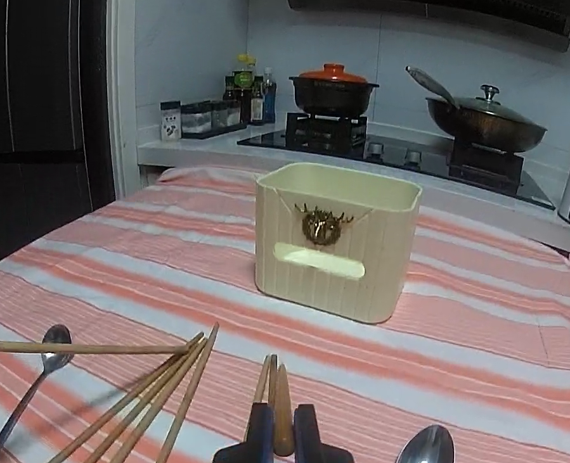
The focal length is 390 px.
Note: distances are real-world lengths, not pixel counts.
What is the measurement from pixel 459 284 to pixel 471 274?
0.149 feet

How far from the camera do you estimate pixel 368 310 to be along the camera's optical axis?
383mm

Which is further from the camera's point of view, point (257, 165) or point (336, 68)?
point (336, 68)

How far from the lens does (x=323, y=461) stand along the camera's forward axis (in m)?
0.08

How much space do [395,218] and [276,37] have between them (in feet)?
3.91

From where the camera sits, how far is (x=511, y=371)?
1.034 ft

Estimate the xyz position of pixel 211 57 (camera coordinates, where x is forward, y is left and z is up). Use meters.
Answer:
(1.164, 0.230, 0.576)

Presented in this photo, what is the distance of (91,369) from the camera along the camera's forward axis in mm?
304

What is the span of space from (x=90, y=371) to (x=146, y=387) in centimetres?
6.1

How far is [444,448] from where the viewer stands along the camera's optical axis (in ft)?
0.71

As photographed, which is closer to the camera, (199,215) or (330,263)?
(330,263)

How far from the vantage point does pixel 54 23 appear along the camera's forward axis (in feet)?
2.85

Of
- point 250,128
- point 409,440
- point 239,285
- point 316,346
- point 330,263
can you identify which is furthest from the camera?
point 250,128

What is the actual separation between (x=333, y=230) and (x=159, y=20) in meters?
0.89

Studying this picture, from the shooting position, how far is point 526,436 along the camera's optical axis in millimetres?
243

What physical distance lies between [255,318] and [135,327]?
0.408 feet

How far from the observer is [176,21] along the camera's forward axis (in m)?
0.98

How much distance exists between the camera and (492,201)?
66.9 cm

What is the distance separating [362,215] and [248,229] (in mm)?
266

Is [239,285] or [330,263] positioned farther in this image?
[239,285]

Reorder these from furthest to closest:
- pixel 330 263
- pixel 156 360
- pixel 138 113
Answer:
pixel 138 113
pixel 330 263
pixel 156 360

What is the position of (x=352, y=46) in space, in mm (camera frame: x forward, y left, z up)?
(1210, -225, 641)

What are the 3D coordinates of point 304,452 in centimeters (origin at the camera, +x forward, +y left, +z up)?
(8.4, -0.5, -5.4)
